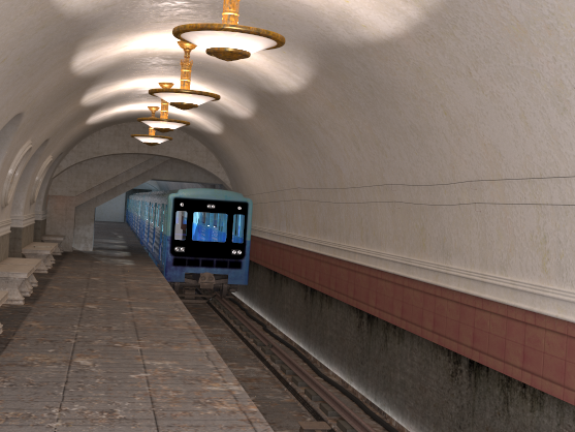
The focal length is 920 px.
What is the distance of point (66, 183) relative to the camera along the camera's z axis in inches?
1085

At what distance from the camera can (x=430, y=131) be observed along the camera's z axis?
9.99 meters

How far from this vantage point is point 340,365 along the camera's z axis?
15273mm

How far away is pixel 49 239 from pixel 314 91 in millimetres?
15497

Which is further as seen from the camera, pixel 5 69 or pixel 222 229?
pixel 222 229

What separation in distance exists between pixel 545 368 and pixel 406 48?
3340mm

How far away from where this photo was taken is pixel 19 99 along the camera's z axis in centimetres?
1178

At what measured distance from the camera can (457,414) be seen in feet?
33.3

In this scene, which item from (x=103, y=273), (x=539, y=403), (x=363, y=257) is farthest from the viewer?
(x=103, y=273)

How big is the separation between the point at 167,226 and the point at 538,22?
17448 millimetres

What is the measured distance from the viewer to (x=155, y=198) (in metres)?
29.6

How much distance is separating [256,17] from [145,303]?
6590 mm

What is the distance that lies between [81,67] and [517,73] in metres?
7.49

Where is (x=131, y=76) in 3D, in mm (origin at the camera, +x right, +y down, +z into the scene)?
(-2759, -2463, 16368)

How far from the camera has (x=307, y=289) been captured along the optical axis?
18093mm

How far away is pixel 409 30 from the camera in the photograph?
852 centimetres

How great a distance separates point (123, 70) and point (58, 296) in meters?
4.04

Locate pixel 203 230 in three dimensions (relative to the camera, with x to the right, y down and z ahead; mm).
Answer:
(-2121, 381, 23417)

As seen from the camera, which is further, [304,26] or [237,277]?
[237,277]

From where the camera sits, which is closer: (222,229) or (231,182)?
(222,229)

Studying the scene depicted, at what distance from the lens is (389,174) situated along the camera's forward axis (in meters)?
12.1

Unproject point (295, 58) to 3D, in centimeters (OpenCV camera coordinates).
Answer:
(11, -206, 1196)

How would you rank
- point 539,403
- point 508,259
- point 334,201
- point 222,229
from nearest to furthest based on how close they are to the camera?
point 539,403, point 508,259, point 334,201, point 222,229
